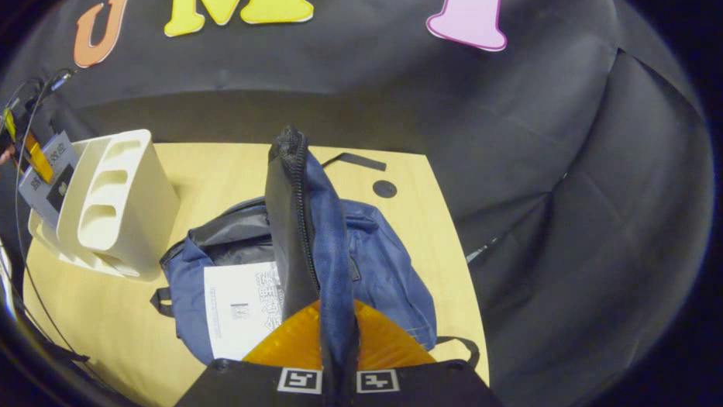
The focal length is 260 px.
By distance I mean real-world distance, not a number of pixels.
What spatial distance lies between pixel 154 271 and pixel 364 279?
0.369 m

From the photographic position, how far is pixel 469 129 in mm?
592

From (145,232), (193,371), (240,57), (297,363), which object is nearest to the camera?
(297,363)

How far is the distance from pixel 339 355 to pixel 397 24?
0.559 m

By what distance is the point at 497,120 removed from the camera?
0.557 meters

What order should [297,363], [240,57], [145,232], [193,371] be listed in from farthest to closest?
1. [240,57]
2. [145,232]
3. [193,371]
4. [297,363]

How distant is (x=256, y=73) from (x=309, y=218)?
50.4cm

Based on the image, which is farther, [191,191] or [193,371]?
[191,191]

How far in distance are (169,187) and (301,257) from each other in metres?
0.453

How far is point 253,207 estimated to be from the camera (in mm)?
428

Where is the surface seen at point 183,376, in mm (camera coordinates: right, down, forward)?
(-271, 308, 230)

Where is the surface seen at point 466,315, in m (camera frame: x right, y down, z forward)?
(0.199, 0.228, 0.399)

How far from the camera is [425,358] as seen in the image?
81mm

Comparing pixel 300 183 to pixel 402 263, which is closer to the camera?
pixel 300 183

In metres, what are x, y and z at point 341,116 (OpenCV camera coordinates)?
(-0.043, -0.233, 0.570)

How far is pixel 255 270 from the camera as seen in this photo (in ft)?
1.124

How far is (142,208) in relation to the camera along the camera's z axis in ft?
0.983

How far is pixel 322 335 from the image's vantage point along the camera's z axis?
0.318 ft

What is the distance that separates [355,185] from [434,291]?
1.016ft

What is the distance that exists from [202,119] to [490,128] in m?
0.741

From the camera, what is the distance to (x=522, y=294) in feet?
2.098

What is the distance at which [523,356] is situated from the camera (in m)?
0.502
